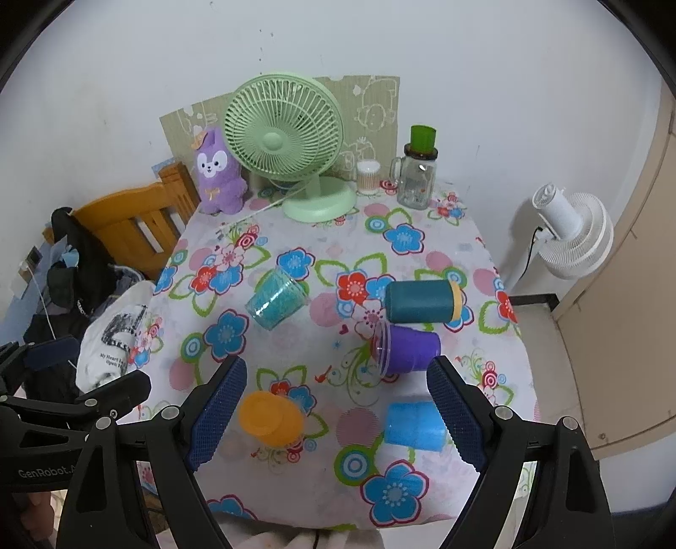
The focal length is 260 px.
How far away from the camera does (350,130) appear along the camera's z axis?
53.7 centimetres

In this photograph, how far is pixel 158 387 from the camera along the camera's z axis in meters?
0.345

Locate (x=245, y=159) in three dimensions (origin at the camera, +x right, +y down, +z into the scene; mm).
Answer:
(-163, -232, 406)

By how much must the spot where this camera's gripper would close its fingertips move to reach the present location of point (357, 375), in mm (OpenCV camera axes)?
(29, 84, 220)

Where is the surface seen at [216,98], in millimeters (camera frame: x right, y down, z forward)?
(-281, -451, 444)

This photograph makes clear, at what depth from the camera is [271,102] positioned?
0.998ft

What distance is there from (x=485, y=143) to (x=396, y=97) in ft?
0.894

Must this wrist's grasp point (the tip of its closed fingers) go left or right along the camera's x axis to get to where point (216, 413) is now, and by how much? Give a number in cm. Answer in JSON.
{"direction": "left", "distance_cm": 4.6}

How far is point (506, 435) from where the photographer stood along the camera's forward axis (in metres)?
0.057

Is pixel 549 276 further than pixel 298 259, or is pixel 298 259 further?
pixel 549 276

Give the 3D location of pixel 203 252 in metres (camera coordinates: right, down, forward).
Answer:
(-0.297, -0.082, 0.527)

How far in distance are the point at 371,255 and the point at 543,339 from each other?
4.030ft

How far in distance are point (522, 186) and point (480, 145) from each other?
0.226 m

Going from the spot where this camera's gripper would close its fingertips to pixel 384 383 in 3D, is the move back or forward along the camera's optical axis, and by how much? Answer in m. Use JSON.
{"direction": "forward", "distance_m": 0.209}

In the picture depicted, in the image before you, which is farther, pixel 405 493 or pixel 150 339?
pixel 150 339

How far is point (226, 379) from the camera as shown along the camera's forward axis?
0.094m

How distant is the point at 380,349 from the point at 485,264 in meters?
0.279

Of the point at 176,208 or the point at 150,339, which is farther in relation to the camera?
the point at 176,208

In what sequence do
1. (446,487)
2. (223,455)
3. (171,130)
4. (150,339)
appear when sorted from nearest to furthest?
(446,487) → (223,455) → (150,339) → (171,130)

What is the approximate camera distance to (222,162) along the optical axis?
0.513m

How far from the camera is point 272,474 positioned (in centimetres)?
26.9

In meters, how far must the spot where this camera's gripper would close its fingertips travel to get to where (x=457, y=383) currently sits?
0.062

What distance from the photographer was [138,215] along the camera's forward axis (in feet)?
2.119

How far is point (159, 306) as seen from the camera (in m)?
0.446

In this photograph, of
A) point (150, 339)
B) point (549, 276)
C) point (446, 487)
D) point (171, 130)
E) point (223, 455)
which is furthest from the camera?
point (549, 276)

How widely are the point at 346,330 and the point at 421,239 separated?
24.9 cm

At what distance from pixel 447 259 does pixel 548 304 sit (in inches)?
48.77
